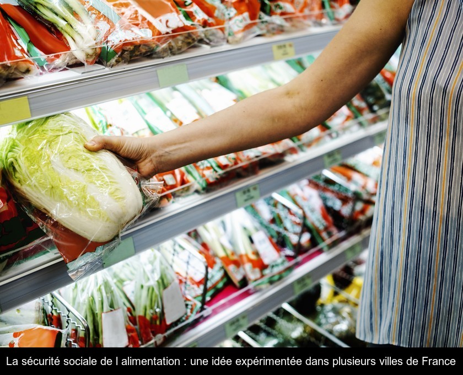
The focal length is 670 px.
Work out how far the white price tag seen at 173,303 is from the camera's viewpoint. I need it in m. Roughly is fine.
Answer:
1.7 m
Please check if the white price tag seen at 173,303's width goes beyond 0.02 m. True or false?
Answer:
true
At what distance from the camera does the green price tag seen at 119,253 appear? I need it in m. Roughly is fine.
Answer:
1.5 m
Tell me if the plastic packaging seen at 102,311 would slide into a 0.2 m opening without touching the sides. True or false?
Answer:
true
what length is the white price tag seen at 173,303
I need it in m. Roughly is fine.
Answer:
0.1 m
